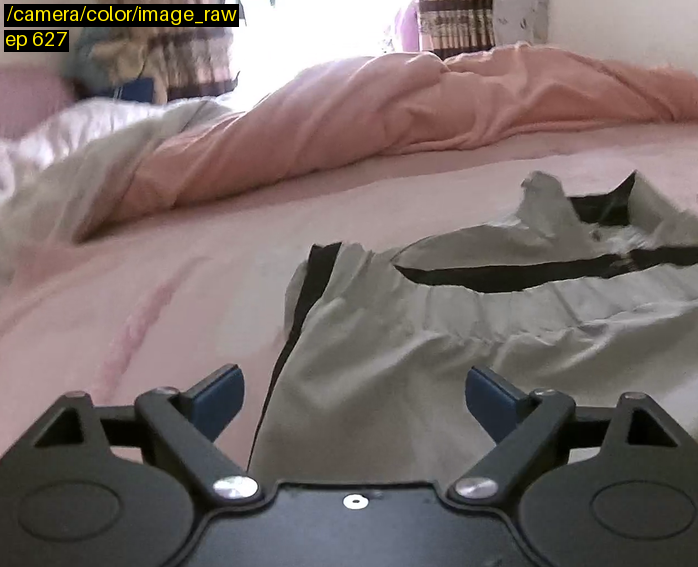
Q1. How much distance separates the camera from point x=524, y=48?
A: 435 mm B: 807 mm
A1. B

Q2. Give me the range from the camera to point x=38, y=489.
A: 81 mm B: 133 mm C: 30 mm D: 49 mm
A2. D

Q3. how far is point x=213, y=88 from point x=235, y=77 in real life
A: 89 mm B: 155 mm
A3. B

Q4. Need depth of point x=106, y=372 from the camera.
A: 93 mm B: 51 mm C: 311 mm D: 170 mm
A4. C

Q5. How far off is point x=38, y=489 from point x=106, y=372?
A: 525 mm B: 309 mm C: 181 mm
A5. B

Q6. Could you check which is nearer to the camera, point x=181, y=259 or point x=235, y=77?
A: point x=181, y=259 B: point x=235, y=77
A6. A

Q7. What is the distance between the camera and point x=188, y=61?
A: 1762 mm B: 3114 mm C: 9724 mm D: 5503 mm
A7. A

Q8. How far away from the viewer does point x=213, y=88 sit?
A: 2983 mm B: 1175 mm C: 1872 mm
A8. C

